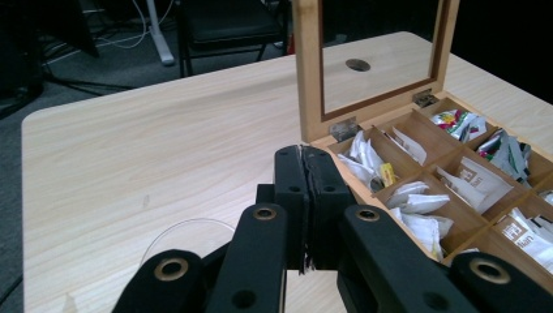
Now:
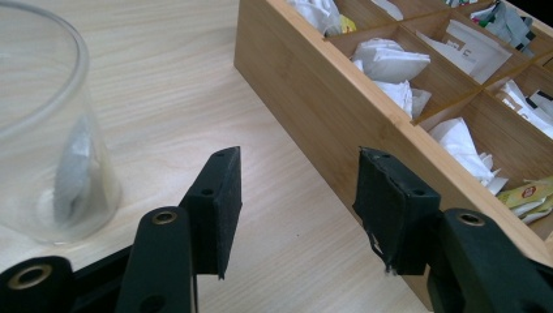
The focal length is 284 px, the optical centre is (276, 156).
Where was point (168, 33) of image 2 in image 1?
[249, 163]
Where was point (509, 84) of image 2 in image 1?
[514, 210]
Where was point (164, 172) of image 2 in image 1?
hidden
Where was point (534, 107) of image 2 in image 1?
[539, 227]
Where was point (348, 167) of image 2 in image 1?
hidden
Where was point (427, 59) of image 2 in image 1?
[446, 198]
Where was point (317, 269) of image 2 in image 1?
out of view
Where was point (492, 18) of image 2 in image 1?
[497, 147]
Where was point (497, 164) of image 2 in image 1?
hidden
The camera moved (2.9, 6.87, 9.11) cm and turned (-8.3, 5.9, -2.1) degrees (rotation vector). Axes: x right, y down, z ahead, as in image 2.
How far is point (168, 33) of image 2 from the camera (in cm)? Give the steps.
Match in image 1: (249, 163)
Lens distortion: small
Without the rotation = (249, 163) rotated by (8.3, -5.9, 2.1) degrees = (219, 120)
Parallax in y = 120 - 33 = 87 px
Pixels from centre = 120 - 156 = -36 px
Depth = (focal length * move down - pixels from centre * move ahead) / parallax = (284 * 6.87 - (-36) * 9.11) / 87 = (1951.08 - (-327.96)) / 87 = 2279.04 / 87 = 26.2 cm
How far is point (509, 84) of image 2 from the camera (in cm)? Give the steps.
Match in image 1: (514, 210)
Lens distortion: small
Without the rotation = (514, 210) rotated by (8.3, -5.9, 2.1) degrees = (463, 173)
Parallax in y = 173 - 84 = 89 px
Pixels from centre = 173 - 156 = 17 px
Depth = (focal length * move down - pixels from centre * move ahead) / parallax = (284 * 6.87 - 17 * 9.11) / 89 = (1951.08 - 154.87) / 89 = 1796.21 / 89 = 20.2 cm
